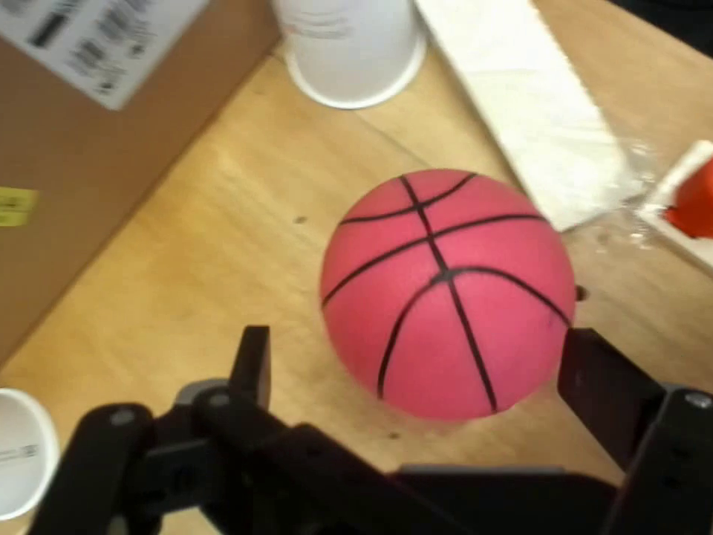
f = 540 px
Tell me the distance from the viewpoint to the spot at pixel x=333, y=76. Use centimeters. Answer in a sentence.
From the lens, the spot at pixel x=333, y=76 is about 32.8 cm away.
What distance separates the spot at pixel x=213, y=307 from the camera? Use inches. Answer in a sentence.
Looking through the camera, the spot at pixel x=213, y=307 is about 13.9 in away.
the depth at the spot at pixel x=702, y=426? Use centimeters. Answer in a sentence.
The spot at pixel x=702, y=426 has a depth from the camera of 11.3 cm.
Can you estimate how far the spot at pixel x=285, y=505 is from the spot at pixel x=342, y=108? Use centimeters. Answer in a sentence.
The real-world distance between the spot at pixel x=342, y=108 and the spot at pixel x=285, y=505 is approximately 30.3 cm.
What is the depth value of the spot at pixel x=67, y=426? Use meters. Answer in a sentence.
The range from the camera to the spot at pixel x=67, y=426 is 0.357 m.
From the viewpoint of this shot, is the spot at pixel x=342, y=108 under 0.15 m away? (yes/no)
No.
